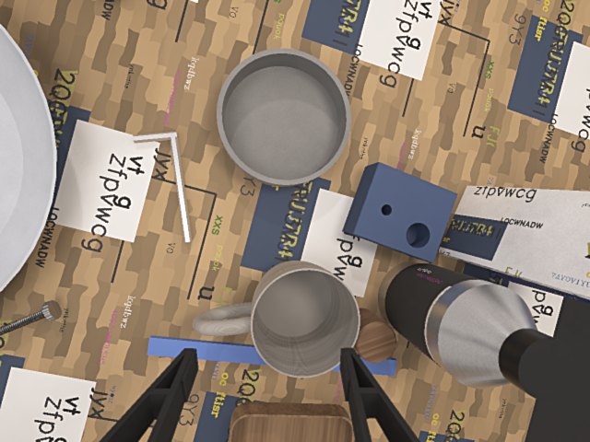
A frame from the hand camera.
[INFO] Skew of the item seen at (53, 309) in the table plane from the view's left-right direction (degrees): 22°
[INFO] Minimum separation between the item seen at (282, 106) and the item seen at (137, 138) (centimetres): 3.2cm
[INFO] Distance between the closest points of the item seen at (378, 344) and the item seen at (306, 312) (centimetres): 1.2cm
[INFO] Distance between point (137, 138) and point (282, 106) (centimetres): 11.1cm
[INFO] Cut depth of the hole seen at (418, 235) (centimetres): 2.0cm
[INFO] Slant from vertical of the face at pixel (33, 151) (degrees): 57°
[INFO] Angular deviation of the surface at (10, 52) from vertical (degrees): 45°
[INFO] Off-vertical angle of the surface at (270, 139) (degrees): 90°
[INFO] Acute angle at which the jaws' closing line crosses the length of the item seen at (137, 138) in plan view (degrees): 83°
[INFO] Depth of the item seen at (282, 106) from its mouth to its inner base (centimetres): 2.2cm
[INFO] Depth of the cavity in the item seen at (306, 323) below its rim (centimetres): 5.7cm
